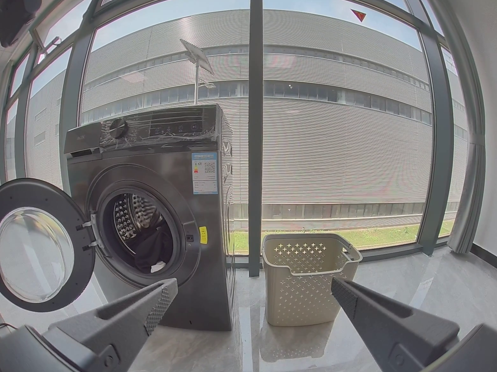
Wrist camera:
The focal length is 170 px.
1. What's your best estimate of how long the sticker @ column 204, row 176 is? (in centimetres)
10.9cm
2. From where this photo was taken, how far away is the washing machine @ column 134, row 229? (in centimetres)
53.7cm
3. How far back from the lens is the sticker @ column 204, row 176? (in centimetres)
42.1cm
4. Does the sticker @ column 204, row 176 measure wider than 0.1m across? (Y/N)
N
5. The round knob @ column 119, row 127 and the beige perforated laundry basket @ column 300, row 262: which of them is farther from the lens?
the beige perforated laundry basket
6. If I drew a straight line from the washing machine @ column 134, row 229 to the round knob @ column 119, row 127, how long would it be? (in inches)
14.5in
